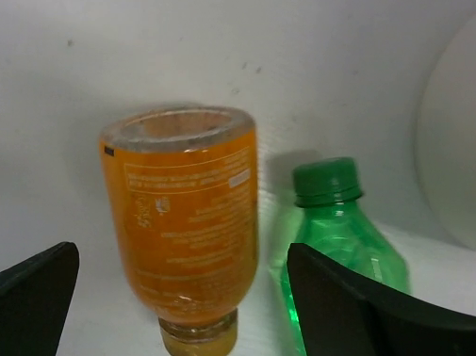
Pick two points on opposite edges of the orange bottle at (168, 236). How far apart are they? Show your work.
Real size ≈ 5.9 cm
Edges: (117, 240), (258, 231)
Apparent size = √((258 − 117)² + (240 − 231)²) = 141 px
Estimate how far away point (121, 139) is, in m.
0.135
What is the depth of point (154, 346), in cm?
21.5
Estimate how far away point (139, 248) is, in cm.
14.5
